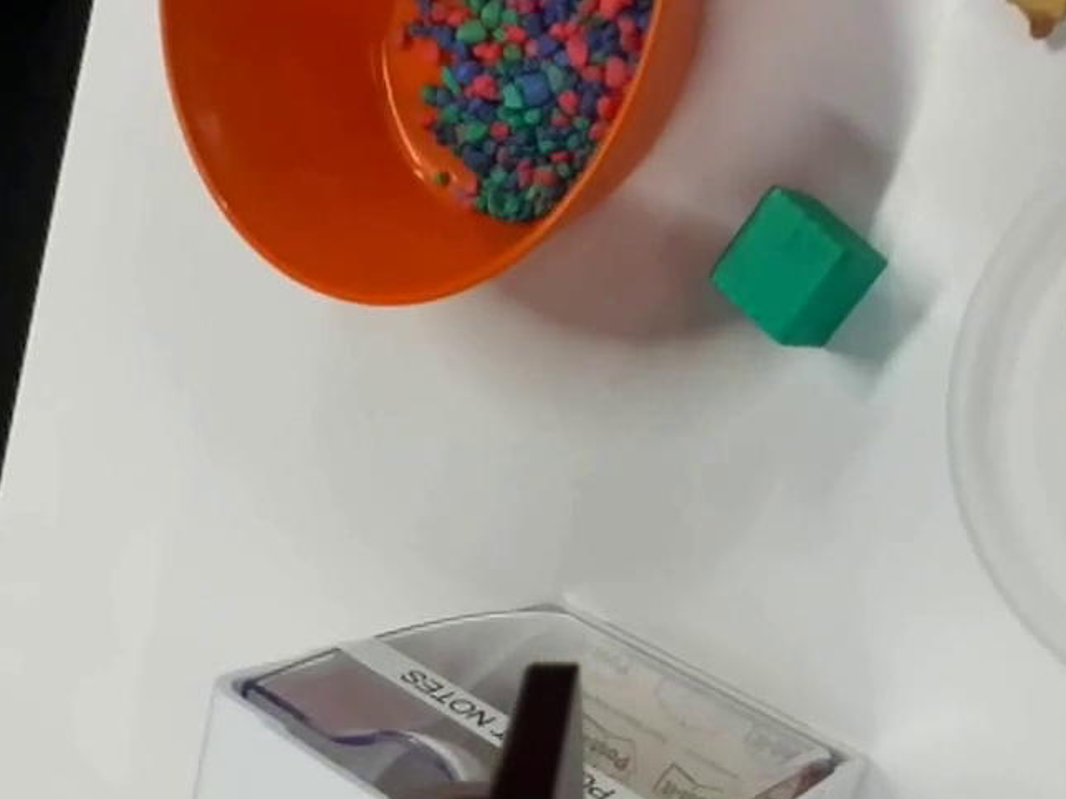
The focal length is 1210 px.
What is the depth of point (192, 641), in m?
0.494
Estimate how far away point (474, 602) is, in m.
0.416
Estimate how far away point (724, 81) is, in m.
0.347
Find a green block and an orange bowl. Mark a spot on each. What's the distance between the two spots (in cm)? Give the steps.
Green block: at (797, 270), depth ≈ 31.4 cm
Orange bowl: at (297, 80), depth ≈ 38.3 cm
Difference across the image ≈ 16.9 cm
Depth difference = 38.3 - 31.4 = 6.9 cm
Total distance = √(difference across the image² + depth difference²) = √(16.9² + 6.9²) = 18.3 cm
